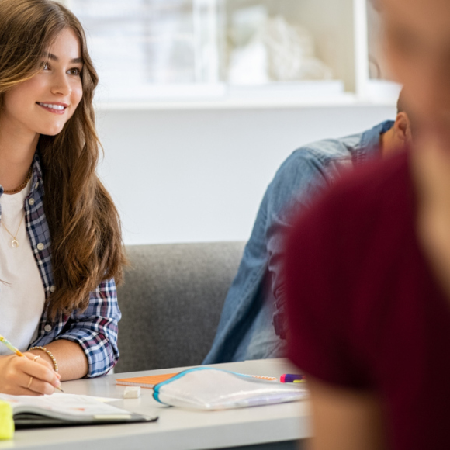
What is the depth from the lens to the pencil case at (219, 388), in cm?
328.8
